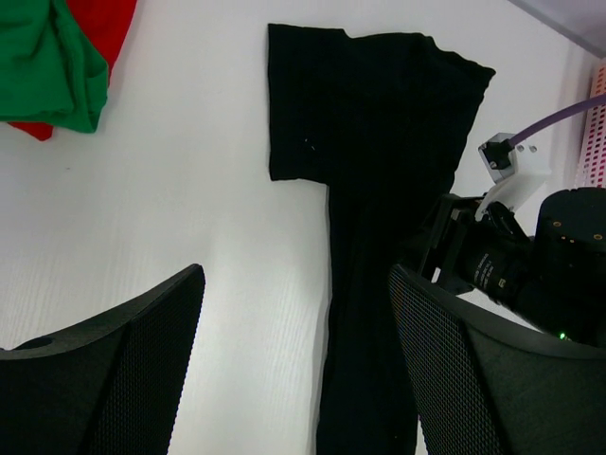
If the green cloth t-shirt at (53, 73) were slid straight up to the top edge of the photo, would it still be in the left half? Yes.
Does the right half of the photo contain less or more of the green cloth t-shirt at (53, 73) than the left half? Less.
